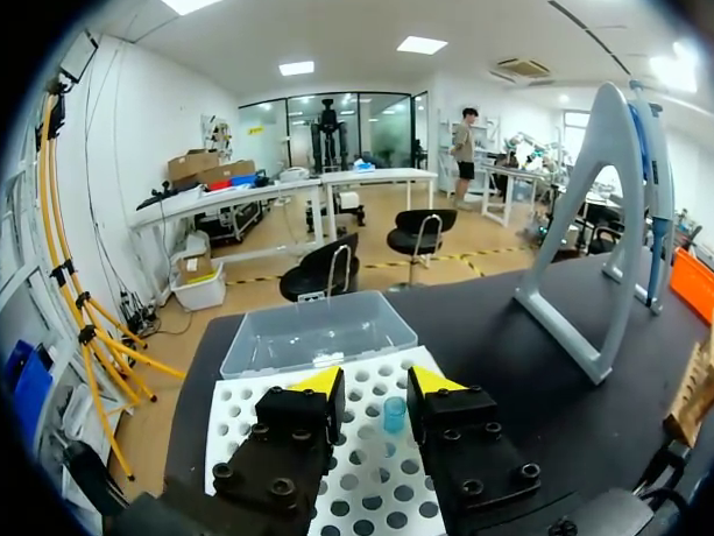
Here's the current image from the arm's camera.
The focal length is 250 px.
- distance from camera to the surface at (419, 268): 1.93 m
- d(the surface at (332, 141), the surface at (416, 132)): 3.50 m
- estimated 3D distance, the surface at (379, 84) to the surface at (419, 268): 4.87 m
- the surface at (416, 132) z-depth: 5.17 m
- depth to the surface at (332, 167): 2.78 m
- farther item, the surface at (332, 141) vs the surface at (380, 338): the surface at (332, 141)
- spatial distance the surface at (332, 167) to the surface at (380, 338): 2.87 m
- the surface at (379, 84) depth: 4.46 m
